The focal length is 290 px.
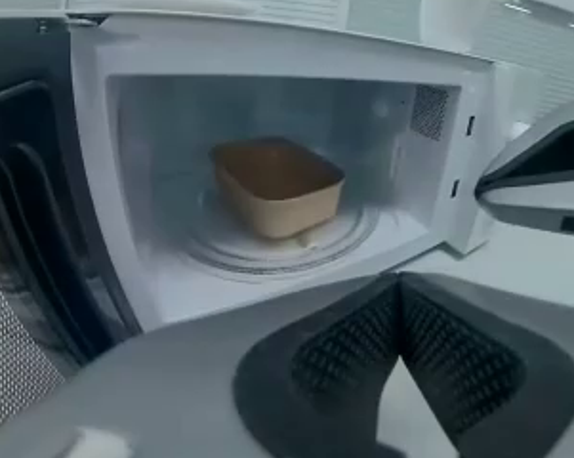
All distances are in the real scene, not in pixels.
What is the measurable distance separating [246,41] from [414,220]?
0.273 m

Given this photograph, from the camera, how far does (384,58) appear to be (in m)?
0.167

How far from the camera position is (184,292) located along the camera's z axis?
25.8 centimetres

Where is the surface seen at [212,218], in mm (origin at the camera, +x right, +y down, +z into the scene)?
(-81, -10, 338)

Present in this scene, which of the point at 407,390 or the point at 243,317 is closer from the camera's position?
the point at 407,390

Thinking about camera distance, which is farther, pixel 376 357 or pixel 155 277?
pixel 155 277

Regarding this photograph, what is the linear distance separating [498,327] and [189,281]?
24.4 centimetres

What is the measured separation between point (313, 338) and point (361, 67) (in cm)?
16.5

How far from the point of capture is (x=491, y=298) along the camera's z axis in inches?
10.39

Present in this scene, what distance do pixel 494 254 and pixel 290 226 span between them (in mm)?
272

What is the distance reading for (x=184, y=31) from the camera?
5.01 inches

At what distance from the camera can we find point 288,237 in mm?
309

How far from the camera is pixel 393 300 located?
0.342ft

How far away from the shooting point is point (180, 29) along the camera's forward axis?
0.415ft

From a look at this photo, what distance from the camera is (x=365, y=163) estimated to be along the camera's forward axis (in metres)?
0.387

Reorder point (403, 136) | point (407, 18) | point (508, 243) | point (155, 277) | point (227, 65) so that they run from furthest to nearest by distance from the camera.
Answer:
point (407, 18)
point (508, 243)
point (403, 136)
point (155, 277)
point (227, 65)

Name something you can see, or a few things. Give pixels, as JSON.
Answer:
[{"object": "microwave", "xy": [102, 203]}]

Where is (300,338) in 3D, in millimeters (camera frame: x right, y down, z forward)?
(2, 29, 81)
